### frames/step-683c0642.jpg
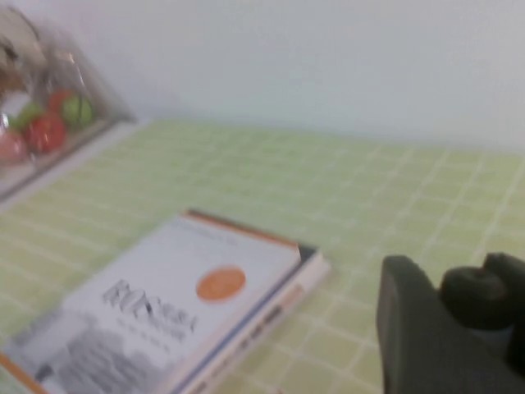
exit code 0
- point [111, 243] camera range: 669 mm
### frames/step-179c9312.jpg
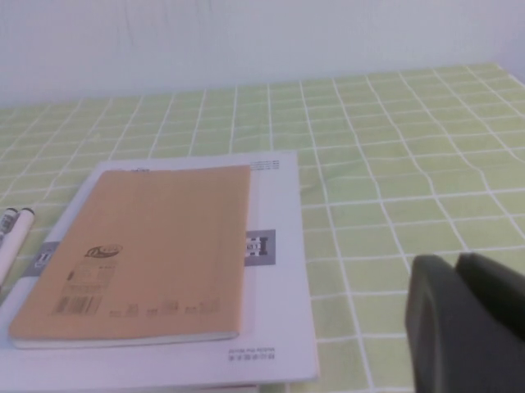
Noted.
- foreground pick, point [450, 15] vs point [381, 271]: point [381, 271]
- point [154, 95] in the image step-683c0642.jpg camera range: 1059 mm
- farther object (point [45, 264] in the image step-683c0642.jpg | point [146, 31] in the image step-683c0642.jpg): point [146, 31] in the image step-683c0642.jpg
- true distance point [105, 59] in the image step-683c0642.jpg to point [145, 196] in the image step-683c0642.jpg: 477 mm
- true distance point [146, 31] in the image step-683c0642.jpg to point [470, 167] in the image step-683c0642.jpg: 643 mm
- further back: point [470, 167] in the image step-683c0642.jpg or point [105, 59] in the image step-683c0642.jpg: point [105, 59] in the image step-683c0642.jpg
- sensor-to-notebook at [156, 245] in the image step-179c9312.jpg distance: 367 mm
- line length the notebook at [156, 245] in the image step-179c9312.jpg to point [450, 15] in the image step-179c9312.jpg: 559 mm
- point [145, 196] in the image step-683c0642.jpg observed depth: 771 mm
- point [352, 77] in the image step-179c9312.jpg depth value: 726 mm
